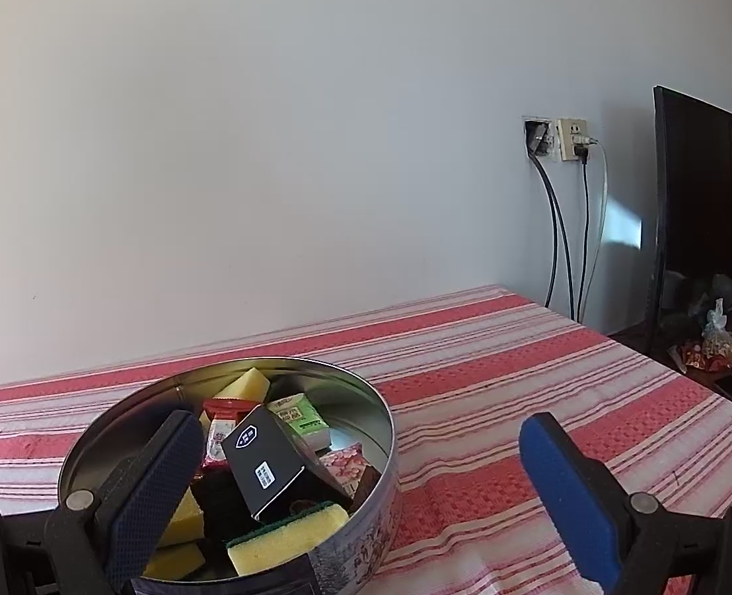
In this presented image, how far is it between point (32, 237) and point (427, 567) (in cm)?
67.0

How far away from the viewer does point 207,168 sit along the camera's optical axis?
1.760ft

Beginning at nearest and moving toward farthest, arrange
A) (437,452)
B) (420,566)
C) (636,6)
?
(420,566) < (437,452) < (636,6)

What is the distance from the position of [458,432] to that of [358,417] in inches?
3.65

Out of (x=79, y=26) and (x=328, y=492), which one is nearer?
(x=328, y=492)

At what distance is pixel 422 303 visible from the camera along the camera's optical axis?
683 mm

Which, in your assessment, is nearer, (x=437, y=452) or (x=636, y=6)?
(x=437, y=452)

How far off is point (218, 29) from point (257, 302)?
1.405 ft

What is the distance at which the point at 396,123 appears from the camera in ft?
1.97

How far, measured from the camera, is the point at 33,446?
349 mm

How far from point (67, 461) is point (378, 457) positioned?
10.16 inches

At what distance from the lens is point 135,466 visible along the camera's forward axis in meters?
0.08

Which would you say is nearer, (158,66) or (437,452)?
(437,452)

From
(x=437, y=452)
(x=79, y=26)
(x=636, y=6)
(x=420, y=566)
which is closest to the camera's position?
(x=420, y=566)

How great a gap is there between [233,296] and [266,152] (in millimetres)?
222

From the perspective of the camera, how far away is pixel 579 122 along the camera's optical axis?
2.279 feet

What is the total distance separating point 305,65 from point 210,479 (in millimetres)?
551

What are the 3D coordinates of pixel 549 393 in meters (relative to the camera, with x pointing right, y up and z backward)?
(0.192, -0.100, -0.387)

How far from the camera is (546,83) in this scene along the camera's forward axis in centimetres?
65.6

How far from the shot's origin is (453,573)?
0.21 meters

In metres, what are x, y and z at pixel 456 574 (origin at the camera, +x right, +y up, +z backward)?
(0.058, -0.174, -0.210)

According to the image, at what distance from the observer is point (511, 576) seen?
0.654ft

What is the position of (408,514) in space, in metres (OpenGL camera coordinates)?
(0.032, -0.158, -0.267)
